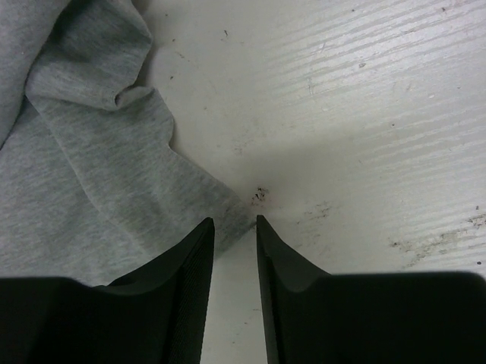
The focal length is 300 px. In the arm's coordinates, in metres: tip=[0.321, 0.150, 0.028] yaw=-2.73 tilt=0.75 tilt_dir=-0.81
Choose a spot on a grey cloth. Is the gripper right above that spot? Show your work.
Grey cloth: at (99, 196)
Spot straight below the gripper: (238, 219)
Error right in the picture ≈ -0.067 m
Error up in the picture ≈ 0.013 m
Picture right, in the arm's axes = (cos(yaw), sin(yaw)) = (cos(-2.73), sin(-2.73)) = (-0.916, -0.400)
Picture up, in the arm's axes = (-sin(yaw), cos(yaw)) = (0.400, -0.916)
Move = error right × picture right + error up × picture up = -0.067 × (-0.916, -0.400) + 0.013 × (0.400, -0.916) = (0.067, 0.015) m
Target = tip + move = (0.321, 0.150) + (0.067, 0.015) = (0.388, 0.165) m
Distance to move = √(0.067² + 0.015²) = 0.069 m
Lined up (within 0.02 m)? 0.069 ≥ 0.02, so no
